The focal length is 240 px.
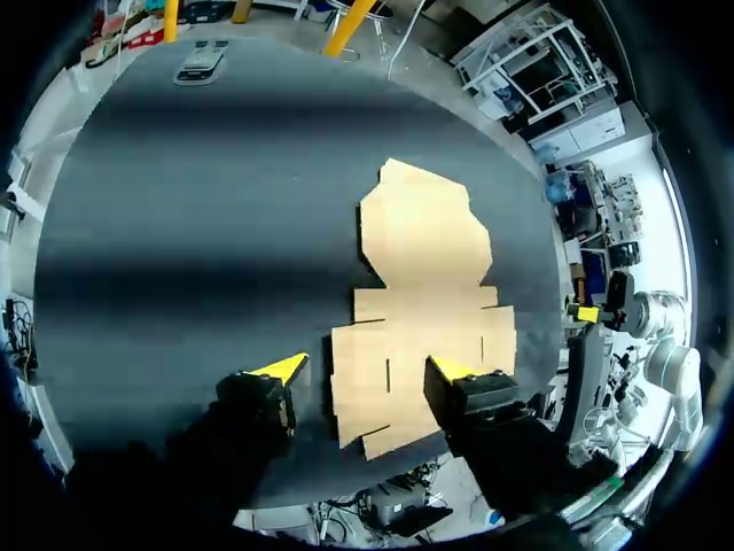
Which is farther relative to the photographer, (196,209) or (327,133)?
(327,133)

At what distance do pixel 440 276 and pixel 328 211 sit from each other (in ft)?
0.581

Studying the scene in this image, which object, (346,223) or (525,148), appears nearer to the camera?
(346,223)

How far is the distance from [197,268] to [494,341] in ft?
1.471

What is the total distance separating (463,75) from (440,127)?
2.956 m

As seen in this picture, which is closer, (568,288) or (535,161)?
(568,288)

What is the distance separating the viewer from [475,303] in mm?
362

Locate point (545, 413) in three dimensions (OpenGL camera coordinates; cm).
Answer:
(155.6, -127.7, -142.4)

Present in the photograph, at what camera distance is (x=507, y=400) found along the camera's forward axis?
6.7cm

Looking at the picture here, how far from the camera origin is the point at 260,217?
228mm

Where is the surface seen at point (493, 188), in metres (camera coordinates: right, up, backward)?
(0.275, 0.178, -0.465)

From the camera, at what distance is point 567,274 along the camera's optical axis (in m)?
2.796

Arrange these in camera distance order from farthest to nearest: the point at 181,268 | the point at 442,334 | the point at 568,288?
the point at 568,288 > the point at 442,334 > the point at 181,268

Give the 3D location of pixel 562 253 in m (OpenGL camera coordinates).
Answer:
(2.928, 0.245, -2.806)

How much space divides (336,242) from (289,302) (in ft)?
0.274

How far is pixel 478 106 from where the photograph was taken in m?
2.177

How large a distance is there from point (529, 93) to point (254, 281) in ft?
11.593

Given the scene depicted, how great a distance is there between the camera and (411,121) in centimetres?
37.0

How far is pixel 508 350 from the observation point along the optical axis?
0.373 m

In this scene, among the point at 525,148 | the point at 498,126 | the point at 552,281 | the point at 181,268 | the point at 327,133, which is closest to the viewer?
the point at 181,268

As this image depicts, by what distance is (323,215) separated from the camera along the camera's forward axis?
26.3 cm

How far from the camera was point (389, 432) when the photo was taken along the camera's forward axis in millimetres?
253

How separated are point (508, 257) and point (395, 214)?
0.293 meters
